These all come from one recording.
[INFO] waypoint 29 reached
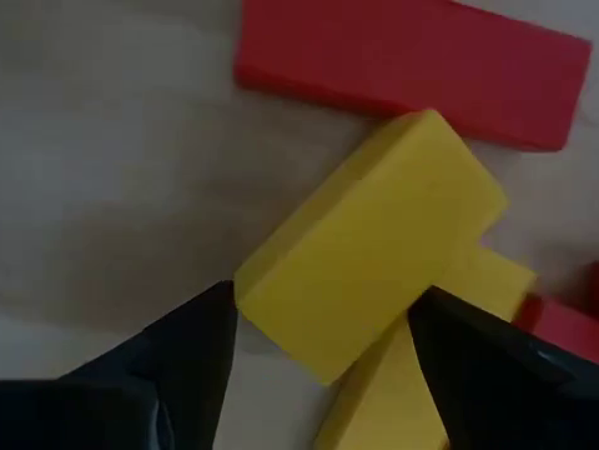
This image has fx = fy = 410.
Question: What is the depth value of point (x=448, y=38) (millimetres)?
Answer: 99

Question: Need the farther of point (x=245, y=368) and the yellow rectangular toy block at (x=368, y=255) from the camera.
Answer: point (x=245, y=368)

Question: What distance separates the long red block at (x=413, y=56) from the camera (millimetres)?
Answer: 98

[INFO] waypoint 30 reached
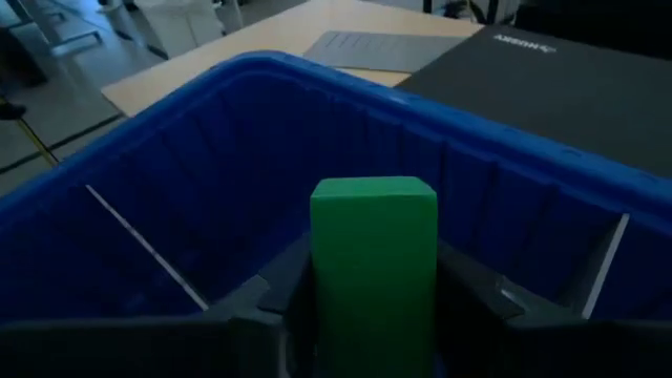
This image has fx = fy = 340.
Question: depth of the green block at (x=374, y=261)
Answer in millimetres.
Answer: 84

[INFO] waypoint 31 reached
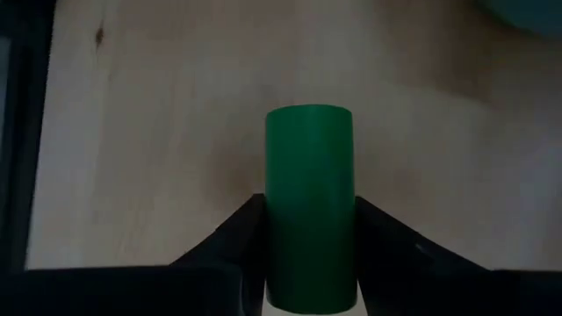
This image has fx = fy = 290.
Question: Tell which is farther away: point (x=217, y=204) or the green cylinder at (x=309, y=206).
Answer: point (x=217, y=204)

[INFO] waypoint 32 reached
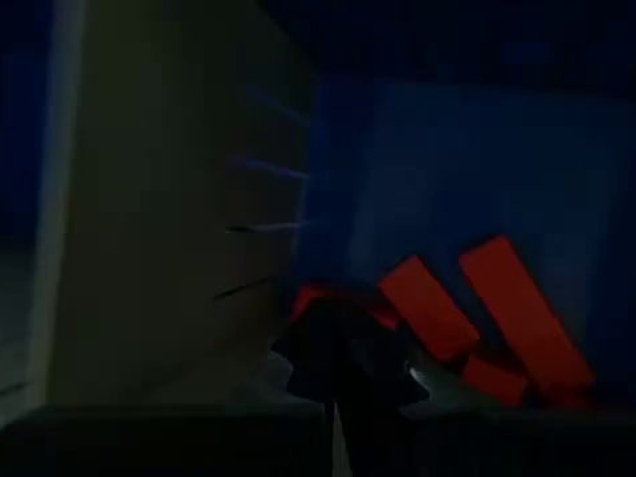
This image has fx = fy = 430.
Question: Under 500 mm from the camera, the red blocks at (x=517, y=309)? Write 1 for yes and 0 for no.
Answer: 1

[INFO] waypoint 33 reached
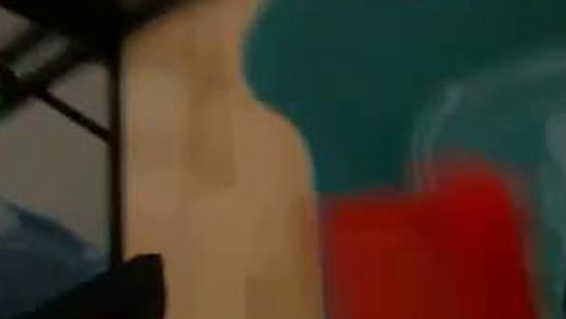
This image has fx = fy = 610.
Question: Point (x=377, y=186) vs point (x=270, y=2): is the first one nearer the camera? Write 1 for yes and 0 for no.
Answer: 0

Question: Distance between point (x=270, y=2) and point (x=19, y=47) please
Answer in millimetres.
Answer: 441

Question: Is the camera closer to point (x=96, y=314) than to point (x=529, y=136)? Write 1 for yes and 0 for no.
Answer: 1

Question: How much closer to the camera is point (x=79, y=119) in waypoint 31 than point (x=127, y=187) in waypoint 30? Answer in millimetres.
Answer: 134

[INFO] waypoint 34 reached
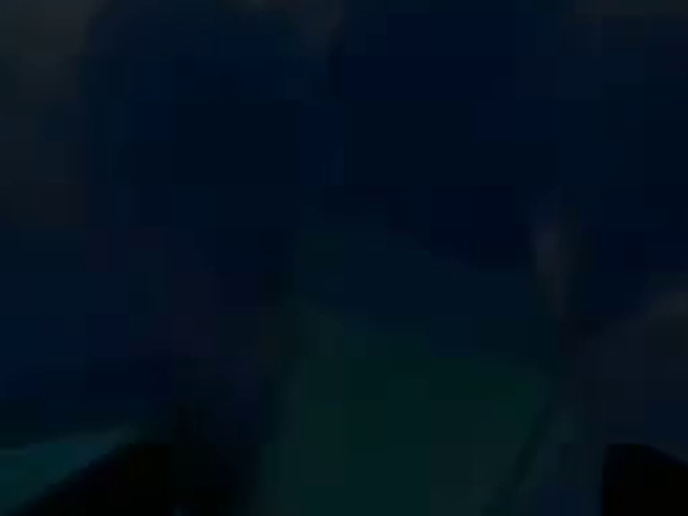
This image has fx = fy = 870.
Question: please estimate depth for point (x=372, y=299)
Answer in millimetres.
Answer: 126

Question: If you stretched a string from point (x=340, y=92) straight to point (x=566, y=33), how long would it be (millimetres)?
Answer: 29

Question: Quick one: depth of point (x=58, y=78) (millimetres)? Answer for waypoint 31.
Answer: 142

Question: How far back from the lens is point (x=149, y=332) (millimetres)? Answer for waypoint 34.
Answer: 132

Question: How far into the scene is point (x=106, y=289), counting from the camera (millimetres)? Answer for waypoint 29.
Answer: 109

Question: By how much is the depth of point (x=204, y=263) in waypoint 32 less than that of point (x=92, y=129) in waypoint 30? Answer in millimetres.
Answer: 2002

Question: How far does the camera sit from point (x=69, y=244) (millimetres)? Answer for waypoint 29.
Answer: 106

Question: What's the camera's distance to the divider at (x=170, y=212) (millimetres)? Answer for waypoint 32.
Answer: 147

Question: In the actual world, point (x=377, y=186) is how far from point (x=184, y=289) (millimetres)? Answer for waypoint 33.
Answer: 181

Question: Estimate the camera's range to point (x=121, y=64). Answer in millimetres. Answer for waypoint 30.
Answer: 2899

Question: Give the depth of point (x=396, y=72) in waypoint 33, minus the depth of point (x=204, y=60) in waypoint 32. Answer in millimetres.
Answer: 144

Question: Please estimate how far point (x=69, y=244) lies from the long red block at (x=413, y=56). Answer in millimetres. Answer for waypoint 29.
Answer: 101

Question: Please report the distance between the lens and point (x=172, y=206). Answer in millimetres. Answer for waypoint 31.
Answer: 145

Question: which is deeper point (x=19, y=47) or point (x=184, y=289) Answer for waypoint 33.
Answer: point (x=19, y=47)

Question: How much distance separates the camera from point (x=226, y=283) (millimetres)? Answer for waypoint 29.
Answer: 101

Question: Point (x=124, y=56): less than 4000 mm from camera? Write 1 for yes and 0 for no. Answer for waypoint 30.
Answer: 1

